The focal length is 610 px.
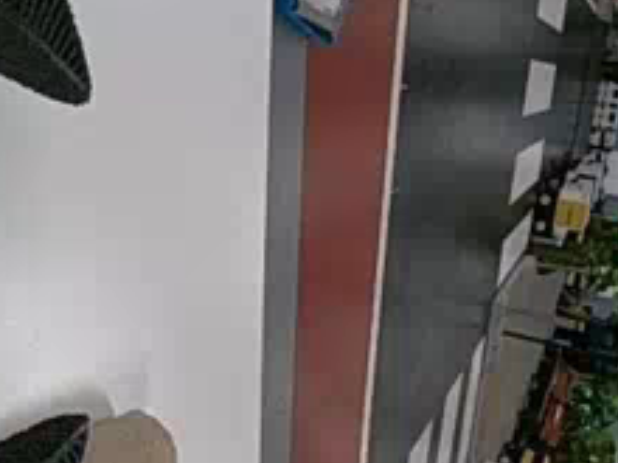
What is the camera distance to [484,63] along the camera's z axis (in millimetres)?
4443

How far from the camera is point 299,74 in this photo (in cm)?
208.0

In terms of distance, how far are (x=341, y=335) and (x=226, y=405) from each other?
239.5cm

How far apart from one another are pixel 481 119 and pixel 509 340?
388.1 centimetres

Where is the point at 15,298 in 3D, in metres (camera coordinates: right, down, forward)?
(-0.145, 0.034, 0.304)

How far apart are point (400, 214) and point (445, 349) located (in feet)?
6.606

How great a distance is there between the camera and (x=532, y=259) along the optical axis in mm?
8248

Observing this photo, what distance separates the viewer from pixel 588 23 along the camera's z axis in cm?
999.2

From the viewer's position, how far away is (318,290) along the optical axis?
253.3cm

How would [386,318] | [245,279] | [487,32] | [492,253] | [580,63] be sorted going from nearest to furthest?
1. [245,279]
2. [386,318]
3. [487,32]
4. [492,253]
5. [580,63]

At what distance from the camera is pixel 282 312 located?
2274 millimetres

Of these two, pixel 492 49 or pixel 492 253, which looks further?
pixel 492 253

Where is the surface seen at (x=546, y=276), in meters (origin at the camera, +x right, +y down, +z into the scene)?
(3.574, 0.680, 8.987)

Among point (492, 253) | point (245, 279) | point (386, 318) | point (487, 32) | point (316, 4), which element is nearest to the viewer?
point (245, 279)

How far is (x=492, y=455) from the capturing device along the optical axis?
27.325 feet

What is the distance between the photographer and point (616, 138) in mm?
13725

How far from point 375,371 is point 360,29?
6.112 ft

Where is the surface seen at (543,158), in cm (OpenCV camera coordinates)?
(326.3, -101.0, 837.0)

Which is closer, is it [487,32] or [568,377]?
[487,32]

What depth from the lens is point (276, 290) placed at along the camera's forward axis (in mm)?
2199

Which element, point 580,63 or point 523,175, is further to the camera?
point 580,63

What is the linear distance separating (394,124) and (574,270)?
6.283 m

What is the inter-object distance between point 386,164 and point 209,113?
2.637 metres
